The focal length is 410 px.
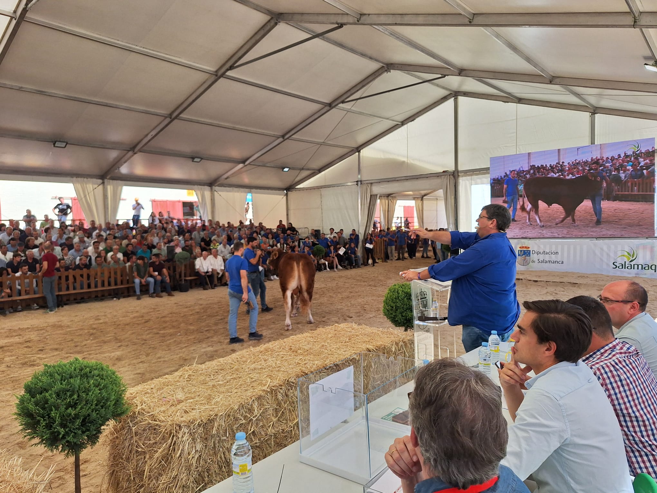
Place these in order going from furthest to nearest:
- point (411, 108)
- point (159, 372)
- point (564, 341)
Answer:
point (411, 108) → point (159, 372) → point (564, 341)

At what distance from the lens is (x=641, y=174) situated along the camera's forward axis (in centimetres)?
1125

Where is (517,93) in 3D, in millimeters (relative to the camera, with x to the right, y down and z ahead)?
(5955, -4820, 12961)

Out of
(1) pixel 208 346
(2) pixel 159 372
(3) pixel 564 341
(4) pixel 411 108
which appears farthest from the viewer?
(4) pixel 411 108

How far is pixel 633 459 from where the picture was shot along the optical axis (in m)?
1.65

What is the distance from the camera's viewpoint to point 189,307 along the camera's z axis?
382 inches

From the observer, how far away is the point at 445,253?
17.2 m

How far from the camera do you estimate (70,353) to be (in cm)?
610

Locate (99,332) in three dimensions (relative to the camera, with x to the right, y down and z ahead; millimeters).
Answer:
(-4120, 1553, 7426)

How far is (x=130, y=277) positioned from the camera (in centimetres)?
1153

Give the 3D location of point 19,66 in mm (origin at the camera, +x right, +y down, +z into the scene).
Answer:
(-6799, -3954, 9070)

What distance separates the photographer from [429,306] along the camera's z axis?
150 inches

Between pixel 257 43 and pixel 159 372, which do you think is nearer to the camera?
pixel 159 372

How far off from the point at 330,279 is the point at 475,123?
774 cm

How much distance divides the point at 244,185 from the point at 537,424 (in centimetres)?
1915

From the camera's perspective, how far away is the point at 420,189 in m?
17.0

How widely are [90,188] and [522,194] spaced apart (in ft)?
49.5

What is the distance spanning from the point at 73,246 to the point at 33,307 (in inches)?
85.2

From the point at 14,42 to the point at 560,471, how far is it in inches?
437

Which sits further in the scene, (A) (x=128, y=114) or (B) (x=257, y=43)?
(A) (x=128, y=114)

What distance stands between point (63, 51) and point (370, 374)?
9.93 metres

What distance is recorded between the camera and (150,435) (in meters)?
2.46

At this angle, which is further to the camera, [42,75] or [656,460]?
[42,75]
